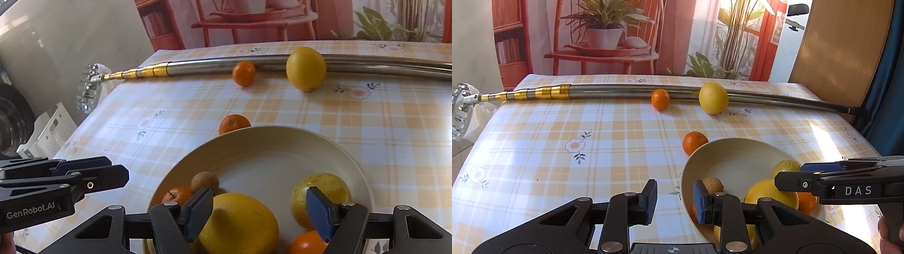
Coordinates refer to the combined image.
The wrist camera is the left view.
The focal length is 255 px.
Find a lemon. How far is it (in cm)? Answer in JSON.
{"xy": [305, 69], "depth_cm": 31.4}
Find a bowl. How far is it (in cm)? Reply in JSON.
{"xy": [270, 142], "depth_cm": 26.3}
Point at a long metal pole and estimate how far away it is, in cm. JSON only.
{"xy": [372, 64], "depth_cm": 33.2}
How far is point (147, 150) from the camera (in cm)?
32.5
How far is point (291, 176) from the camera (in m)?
0.24
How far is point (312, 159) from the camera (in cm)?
24.2
